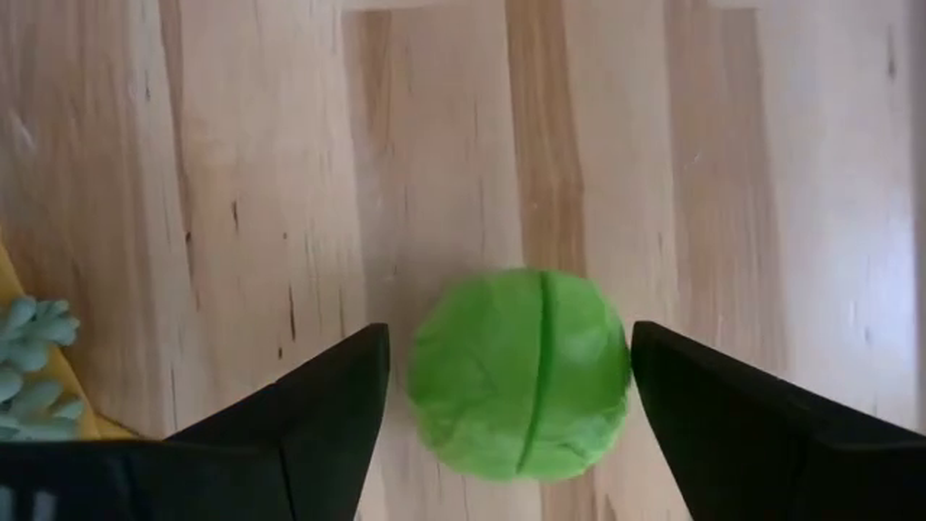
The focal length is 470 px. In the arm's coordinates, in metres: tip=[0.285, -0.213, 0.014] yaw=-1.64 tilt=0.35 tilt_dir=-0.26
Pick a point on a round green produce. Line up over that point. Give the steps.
Round green produce: pixel (518, 377)
Where the gripper would land: (516, 341)
Offset right in the image ≈ -0.003 m
Offset up in the image ≈ -0.004 m
Image right, in the arm's axes = (cos(yaw), sin(yaw)) = (cos(-1.64), sin(-1.64)) = (-0.069, -0.998)
Image up, in the arm's axes = (-sin(yaw), cos(yaw)) = (0.998, -0.069)
Move = offset right × image right + offset up × image up = -0.003 × (-0.069, -0.998) + (-0.004) × (0.998, -0.069) = (-0.004, 0.003) m
New position = tip + move = (0.285, -0.213) + (-0.004, 0.003) = (0.281, -0.210) m
Distance to move = √((-0.004)² + 0.003²) = 0.005 m
Lined up before the move (within 0.02 m)? 0.005 < 0.02, so yes
